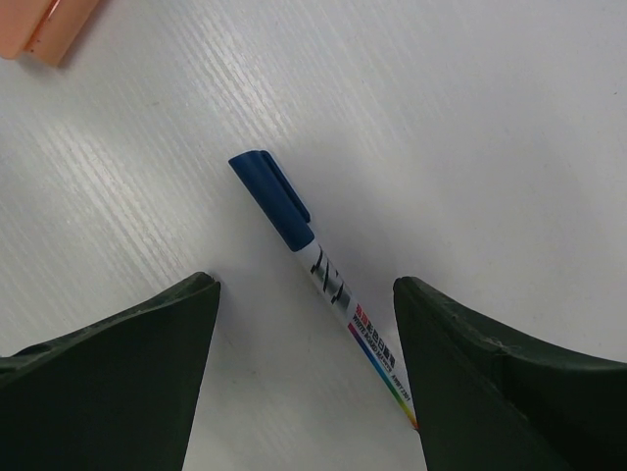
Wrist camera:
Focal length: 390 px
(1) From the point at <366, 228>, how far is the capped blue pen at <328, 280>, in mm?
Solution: 26 millimeters.
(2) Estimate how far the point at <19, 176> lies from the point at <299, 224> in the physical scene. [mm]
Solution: 106 millimeters.
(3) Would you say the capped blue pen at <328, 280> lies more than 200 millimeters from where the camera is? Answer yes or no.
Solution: No.
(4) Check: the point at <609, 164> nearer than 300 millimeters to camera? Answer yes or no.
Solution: Yes.
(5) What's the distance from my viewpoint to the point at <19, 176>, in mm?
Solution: 142 millimeters.
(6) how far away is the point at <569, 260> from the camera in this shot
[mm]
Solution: 164 millimeters.
